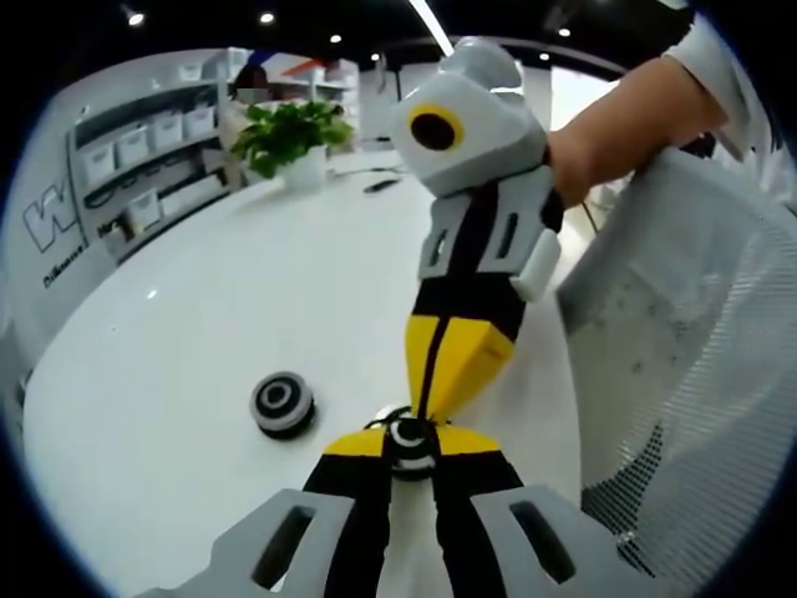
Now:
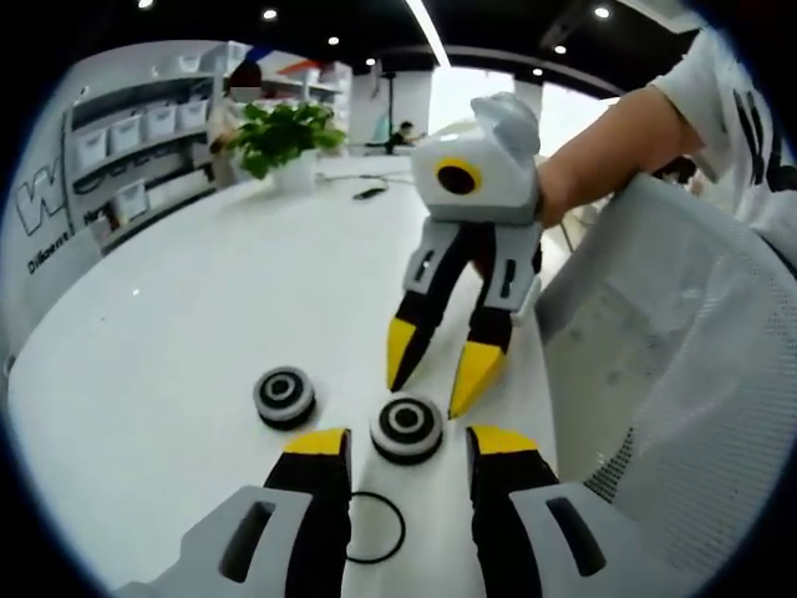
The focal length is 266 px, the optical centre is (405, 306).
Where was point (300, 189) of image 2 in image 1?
[310, 187]
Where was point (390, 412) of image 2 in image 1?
[392, 423]
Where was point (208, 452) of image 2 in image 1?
[210, 461]
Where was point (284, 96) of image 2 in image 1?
[291, 97]
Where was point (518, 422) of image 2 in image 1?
[538, 429]
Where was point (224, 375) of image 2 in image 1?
[227, 381]
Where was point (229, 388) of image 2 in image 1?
[232, 394]
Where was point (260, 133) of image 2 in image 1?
[265, 133]
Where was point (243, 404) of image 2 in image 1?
[243, 414]
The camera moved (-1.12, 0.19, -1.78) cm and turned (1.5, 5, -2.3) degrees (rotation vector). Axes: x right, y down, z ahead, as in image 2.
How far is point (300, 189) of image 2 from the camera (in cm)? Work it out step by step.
Same point in image 1: (310, 187)
Lens distortion: too large to triangulate
Depth by eye ≈ 69.1 cm
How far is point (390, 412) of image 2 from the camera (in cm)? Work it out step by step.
Same point in image 1: (392, 423)
Lens distortion: small
Without the rotation = (392, 423) rotated by (-1.5, -5, 2.3) degrees = (363, 431)
Parallax in x = 363 − 390 = -27 px
Pixels from centre = 363 − 405 = -42 px
Depth = (focal length × move right − pixels from centre × move ahead) ÷ parallax = (266 × (-1.12) − (-42) × (-1.78)) ÷ (-27) = (-297.92 − 74.76) ÷ (-27) = -372.68 ÷ (-27) = 13.8 cm
